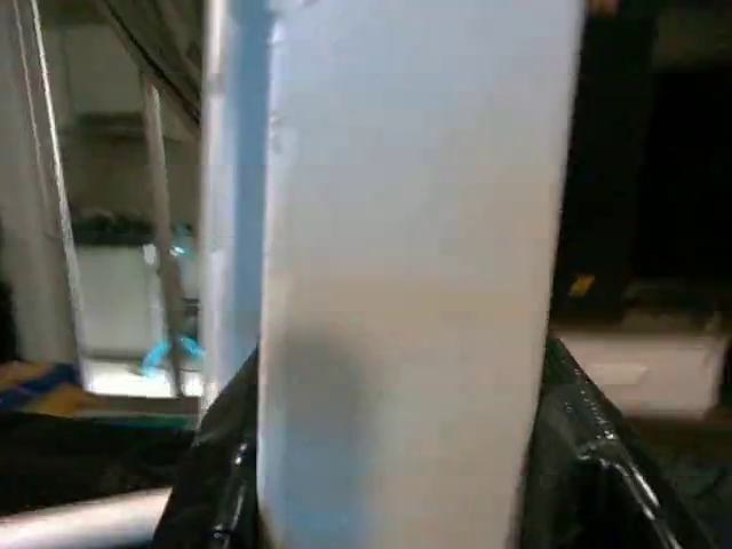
- measured distance the white panel at (412,253) to the point at (343,400): 1.0 in
- camera depth of the white panel at (412,253): 2.7 in
- the point at (485,333) camera depth: 2.8 in
- the point at (456,396) depth estimate: 2.9 in
- viewer distance to the point at (440,195): 2.7 in
- est. distance the point at (440,195) to the point at (487,256): 0.5 in
- camera depth of the point at (517,383): 2.9 in
